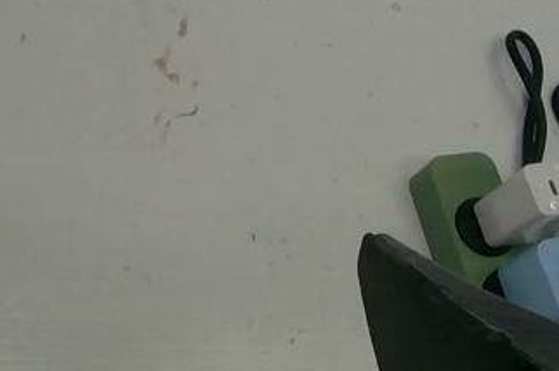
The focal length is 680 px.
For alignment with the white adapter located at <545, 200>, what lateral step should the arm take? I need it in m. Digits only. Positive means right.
0.185
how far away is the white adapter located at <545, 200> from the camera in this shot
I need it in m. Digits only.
0.342
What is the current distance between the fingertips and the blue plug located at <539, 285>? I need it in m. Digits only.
0.273
